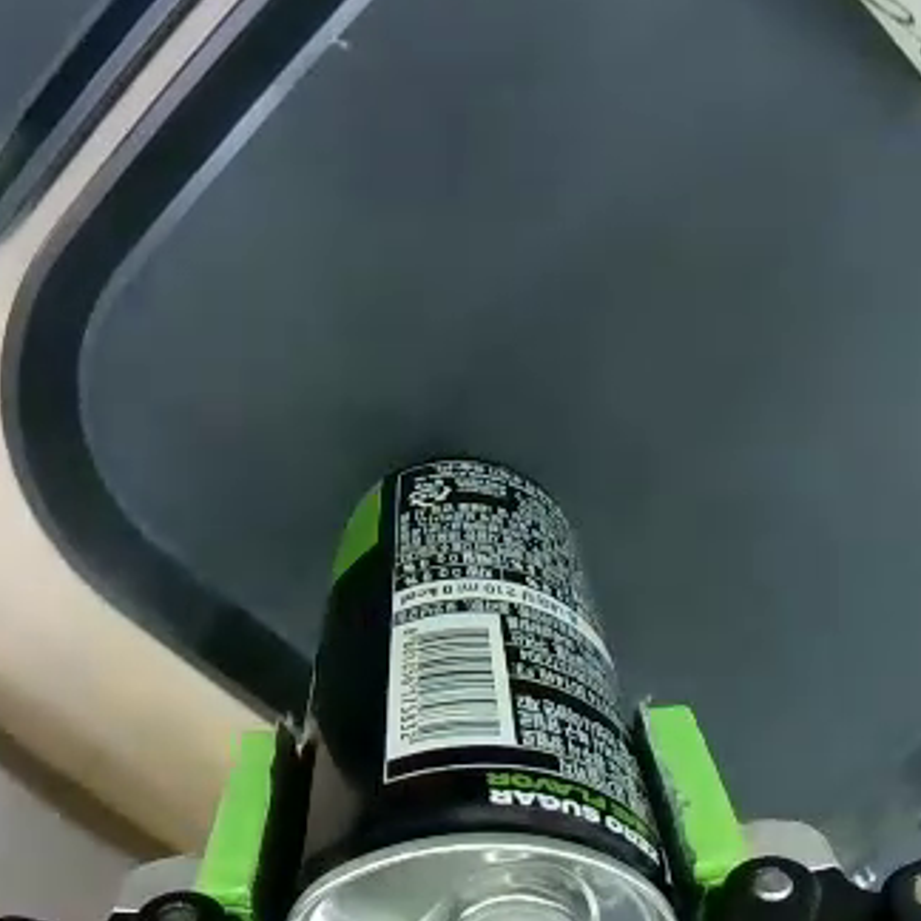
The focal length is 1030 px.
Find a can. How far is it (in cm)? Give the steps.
Pixel: (470, 649)
Endpoints: (313, 758), (648, 803)
Apparent span = √((648 - 313)² + (803 - 758)²) = 338 px
True span ≈ 4.2 cm
Distance from the camera = focal length × true span / apparent span = 1030 × 4.2 / 338 = 12.8 cm
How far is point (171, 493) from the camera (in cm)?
22.9
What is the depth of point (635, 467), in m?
0.229
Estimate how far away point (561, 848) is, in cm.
10.3
